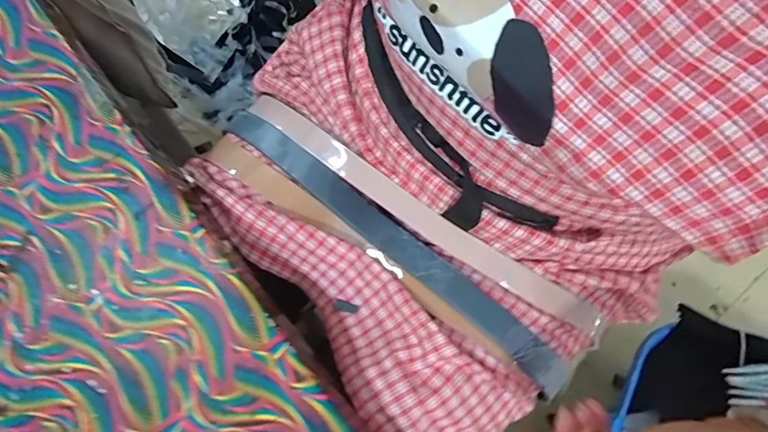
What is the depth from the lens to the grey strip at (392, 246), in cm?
37.8
